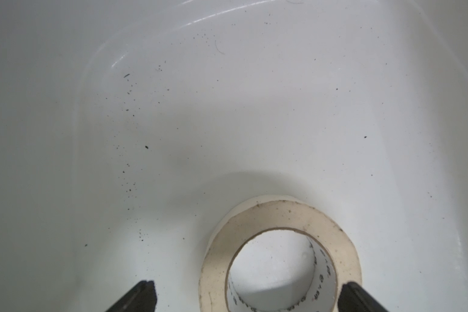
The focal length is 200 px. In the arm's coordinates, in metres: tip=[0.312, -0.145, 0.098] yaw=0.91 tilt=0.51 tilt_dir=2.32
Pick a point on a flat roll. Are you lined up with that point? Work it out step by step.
Flat roll: pixel (217, 270)
Spot straight below the gripper: (242, 244)
Offset right in the image: about -0.019 m
Offset up in the image: about -0.008 m
Image right, in the arm's axes = (cos(yaw), sin(yaw)) = (cos(0.91), sin(0.91)) = (0.614, 0.790)
Image up, in the arm's axes = (-sin(yaw), cos(yaw)) = (-0.790, 0.614)
Move = offset right * image right + offset up * image up = -0.019 * (0.614, 0.790) + (-0.008) * (-0.790, 0.614) = (-0.005, -0.020) m
Target = tip + move = (0.312, -0.145) + (-0.005, -0.020) = (0.307, -0.165) m
Length of the move = sqrt((-0.005)^2 + (-0.020)^2) = 0.021 m
Lined up (within 0.02 m)? 0.021 >= 0.02, so no
